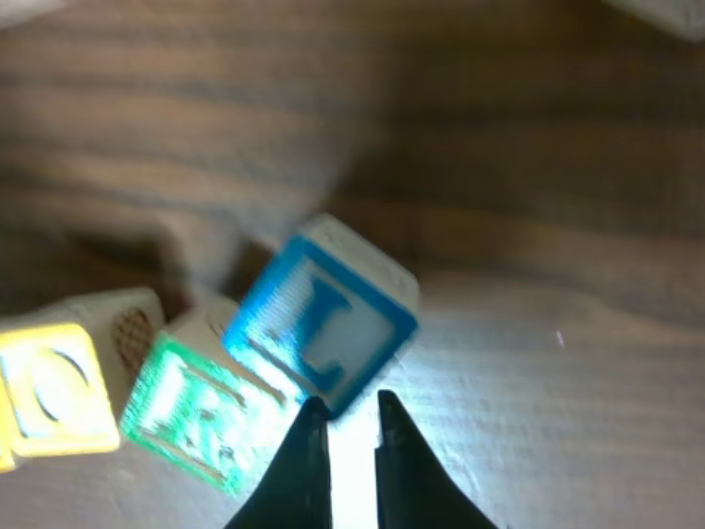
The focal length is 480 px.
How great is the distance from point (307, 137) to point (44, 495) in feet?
0.47

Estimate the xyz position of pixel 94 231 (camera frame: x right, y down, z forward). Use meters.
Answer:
(-0.071, -0.009, 0.128)

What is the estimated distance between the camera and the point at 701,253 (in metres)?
0.11

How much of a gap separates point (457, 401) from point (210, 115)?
0.10 metres

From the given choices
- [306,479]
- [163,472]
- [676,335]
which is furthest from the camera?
[163,472]

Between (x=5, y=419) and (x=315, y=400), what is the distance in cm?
7.7

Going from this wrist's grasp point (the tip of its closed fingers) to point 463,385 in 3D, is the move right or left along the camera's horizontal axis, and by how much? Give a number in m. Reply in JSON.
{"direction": "right", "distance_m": 0.032}

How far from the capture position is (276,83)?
11.4 centimetres

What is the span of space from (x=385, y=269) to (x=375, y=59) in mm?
49

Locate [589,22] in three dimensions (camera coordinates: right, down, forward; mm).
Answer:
(51, -52, 103)

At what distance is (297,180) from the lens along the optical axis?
118 mm

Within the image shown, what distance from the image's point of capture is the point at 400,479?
2.51 inches

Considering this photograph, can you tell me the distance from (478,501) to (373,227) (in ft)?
0.26

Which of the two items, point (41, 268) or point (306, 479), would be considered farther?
point (41, 268)

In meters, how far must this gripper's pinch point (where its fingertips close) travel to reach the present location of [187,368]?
0.04

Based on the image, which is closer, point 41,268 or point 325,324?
point 325,324

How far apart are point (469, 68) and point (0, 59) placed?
4.75 inches

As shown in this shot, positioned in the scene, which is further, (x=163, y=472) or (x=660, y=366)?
(x=163, y=472)

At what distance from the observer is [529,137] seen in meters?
0.11

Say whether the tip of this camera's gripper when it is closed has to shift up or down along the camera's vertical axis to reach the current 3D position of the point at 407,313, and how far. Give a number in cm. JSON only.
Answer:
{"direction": "up", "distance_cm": 2.5}

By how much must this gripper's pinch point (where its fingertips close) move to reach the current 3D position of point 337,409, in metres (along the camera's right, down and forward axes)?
(0.000, -0.006, 0.000)

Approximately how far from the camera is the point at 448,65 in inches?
4.28

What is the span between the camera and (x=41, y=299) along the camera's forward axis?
13.5 cm

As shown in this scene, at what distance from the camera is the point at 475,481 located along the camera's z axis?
0.423 feet

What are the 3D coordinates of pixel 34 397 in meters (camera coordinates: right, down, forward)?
(-0.073, 0.031, 0.106)

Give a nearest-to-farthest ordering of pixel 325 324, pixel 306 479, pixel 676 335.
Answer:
pixel 306 479, pixel 325 324, pixel 676 335

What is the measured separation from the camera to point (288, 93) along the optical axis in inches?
4.50
